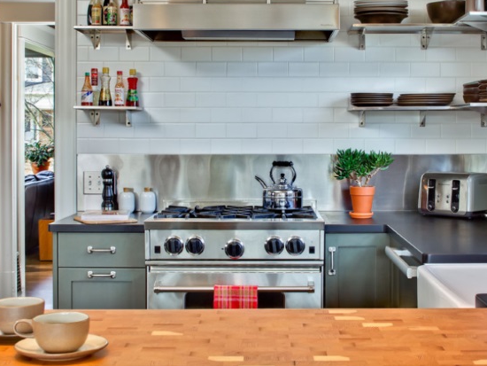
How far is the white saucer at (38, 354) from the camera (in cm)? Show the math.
Edges: (14, 348), (108, 343)
True size ≈ 16.1 cm
Size in pixels = √((108 - 14)² + (348 - 343)²) = 94 px
Focal length ≈ 700 px
Depth = focal length · true size / size in pixels = 700 · 16.1 / 94 = 119.9 cm
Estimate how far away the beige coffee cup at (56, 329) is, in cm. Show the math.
Edges: (14, 330), (89, 330)
True size ≈ 12.6 cm
Size in pixels = 89 - 14 = 75 px
Depth = focal length · true size / size in pixels = 700 · 12.6 / 75 = 117.6 cm
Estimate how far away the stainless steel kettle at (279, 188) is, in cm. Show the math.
Edges: (278, 160), (278, 211)
True size ≈ 26.2 cm
Size in pixels = 211 - 160 = 51 px
Depth = focal length · true size / size in pixels = 700 · 26.2 / 51 = 359.6 cm
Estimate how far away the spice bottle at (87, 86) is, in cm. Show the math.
Edges: (86, 72), (86, 105)
True size ≈ 18.6 cm
Size in pixels = 105 - 72 = 33 px
Depth = focal length · true size / size in pixels = 700 · 18.6 / 33 = 394.5 cm
